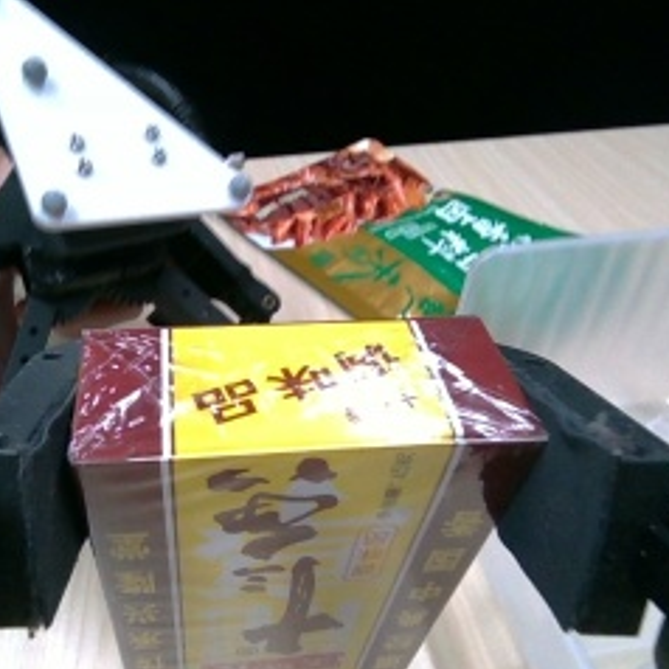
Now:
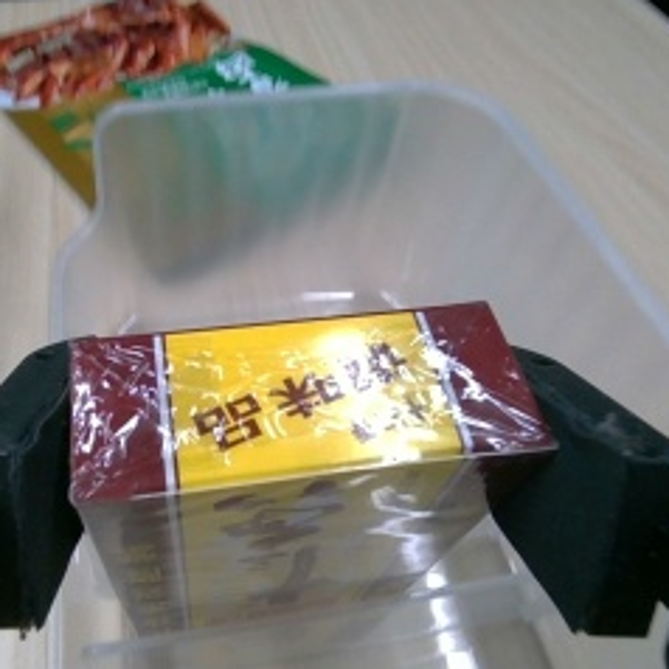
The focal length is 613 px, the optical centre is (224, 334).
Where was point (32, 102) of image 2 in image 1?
[288, 243]
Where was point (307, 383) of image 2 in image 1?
moved
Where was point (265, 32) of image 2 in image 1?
[460, 183]
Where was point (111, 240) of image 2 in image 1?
hidden
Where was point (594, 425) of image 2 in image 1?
on the gripper
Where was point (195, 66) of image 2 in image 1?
[416, 211]
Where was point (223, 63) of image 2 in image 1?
[441, 209]
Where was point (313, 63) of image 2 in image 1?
[515, 207]
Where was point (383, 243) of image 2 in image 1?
[668, 356]
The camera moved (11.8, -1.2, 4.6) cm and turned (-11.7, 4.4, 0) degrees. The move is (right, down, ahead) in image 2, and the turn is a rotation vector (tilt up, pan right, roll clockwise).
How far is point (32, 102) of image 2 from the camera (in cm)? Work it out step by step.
In image 1: (288, 243)
Lens distortion: small
With the camera's turn undone = (288, 243) rotated by (11.7, -4.4, 0) degrees = (243, 110)
Parallax in x = 243 - 32 = 211 px
Pixels from centre = 243 - 224 = 19 px
Depth = (focal length · move right - pixels from centre · move ahead) / parallax = (613 · 11.8 - 19 · 4.6) / 211 = (7233.4 - 87.4) / 211 = 7146 / 211 = 33.9 cm
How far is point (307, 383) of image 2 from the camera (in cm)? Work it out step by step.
In image 1: it moved, so can't triangulate
Estimated depth ≈ 7.6 cm
